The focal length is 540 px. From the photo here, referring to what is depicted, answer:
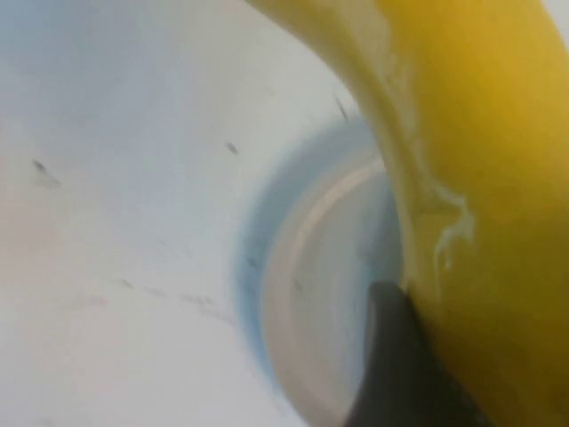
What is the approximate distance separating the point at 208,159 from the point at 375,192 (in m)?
0.092

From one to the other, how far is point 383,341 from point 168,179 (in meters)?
0.221

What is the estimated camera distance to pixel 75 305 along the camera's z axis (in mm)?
295

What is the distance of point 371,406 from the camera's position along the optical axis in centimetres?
7.3

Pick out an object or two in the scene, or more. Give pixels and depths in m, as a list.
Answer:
- grey plate (319, 293): 0.288 m

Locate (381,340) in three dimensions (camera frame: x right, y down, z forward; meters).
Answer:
(0.017, 0.020, 0.092)

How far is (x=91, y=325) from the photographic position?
0.966ft

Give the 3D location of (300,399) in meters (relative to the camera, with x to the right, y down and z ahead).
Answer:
(0.009, 0.092, 0.285)

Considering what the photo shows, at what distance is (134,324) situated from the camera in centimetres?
29.4

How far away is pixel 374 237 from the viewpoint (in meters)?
0.286

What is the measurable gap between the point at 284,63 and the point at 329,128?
4.3 centimetres

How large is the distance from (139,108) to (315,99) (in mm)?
95

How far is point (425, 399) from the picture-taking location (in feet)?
0.248

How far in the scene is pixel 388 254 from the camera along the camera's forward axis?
0.939 ft

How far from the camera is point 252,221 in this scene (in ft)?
0.957
